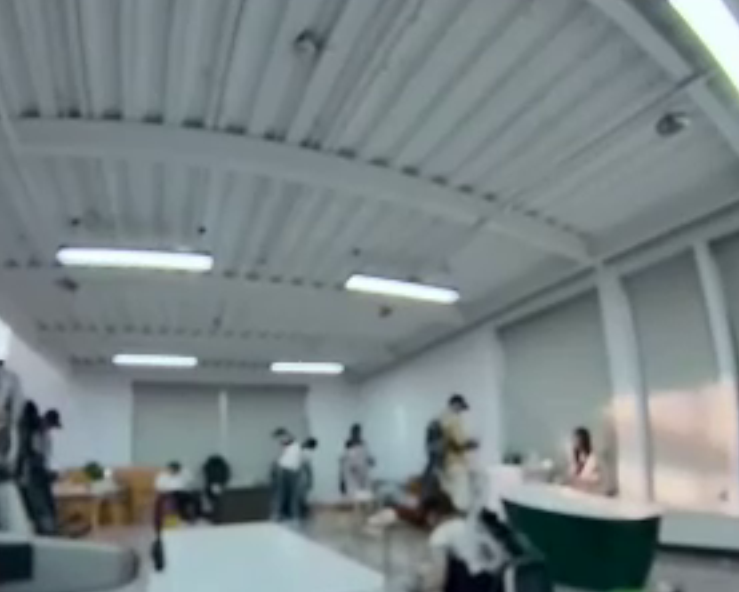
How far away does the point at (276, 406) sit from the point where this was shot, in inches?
231.5 inches
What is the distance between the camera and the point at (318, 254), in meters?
3.991 meters
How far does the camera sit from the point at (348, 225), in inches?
140.9 inches
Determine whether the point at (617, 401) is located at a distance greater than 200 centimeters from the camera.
yes
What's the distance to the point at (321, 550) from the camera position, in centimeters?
146.4 centimeters
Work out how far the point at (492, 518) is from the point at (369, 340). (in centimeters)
434.4 centimeters
